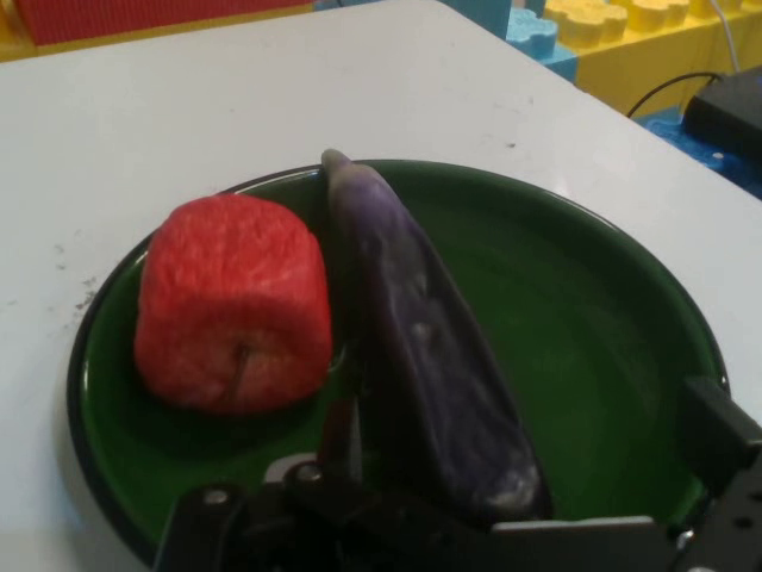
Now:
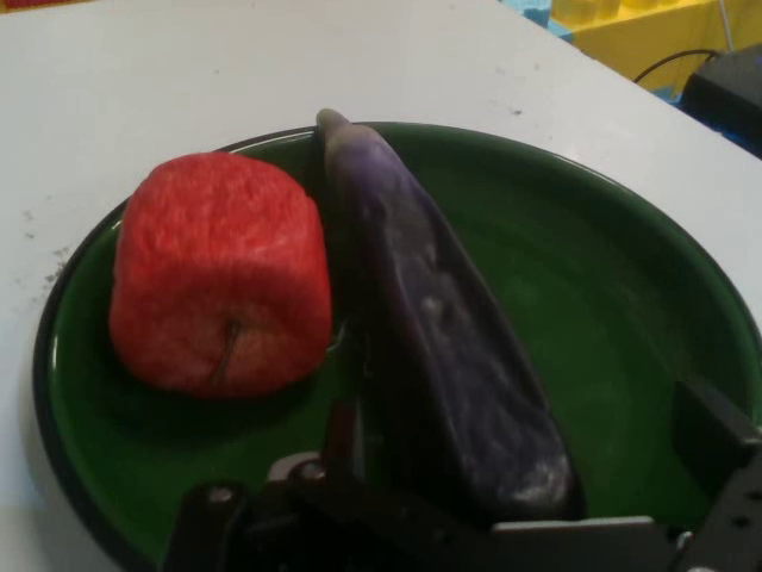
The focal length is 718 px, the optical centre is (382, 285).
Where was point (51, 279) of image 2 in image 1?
[81, 307]
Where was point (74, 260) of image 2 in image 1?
[103, 292]
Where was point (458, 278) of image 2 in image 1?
[446, 305]
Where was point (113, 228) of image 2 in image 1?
[137, 262]
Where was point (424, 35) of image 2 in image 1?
[425, 72]
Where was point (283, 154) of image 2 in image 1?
[290, 191]
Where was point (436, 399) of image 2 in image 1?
[422, 415]
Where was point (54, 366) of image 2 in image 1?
[86, 387]
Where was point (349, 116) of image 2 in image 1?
[350, 155]
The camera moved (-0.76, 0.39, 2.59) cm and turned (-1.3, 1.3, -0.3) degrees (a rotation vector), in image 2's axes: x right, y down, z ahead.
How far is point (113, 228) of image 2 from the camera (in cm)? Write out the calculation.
In image 1: (137, 262)
Lens distortion: small
Corrected for the turn = (137, 262) rotated by (1.3, -1.3, 0.3) degrees = (119, 244)
Disparity in y = 244 - 228 = 16 px
Pixels from centre = 244 - 285 = -41 px
Depth = (focal length · move down - pixels from centre · move ahead) / disparity = (718 · 0.39 - (-41) · 2.59) / 16 = (280.02 - (-106.19)) / 16 = 386.21 / 16 = 24.1 cm
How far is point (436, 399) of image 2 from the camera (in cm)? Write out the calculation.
In image 1: (422, 415)
Lens distortion: small
Corrected for the turn = (422, 415) rotated by (1.3, -1.3, 0.3) degrees = (405, 398)
Disparity in x = 405 - 436 = -31 px
Pixels from centre = 405 - 382 = 23 px
Depth = (focal length · move right - pixels from centre · move ahead) / disparity = (718 · (-0.76) - 23 · 2.59) / (-31) = (-545.68 - 59.57) / (-31) = -605.25 / (-31) = 19.5 cm
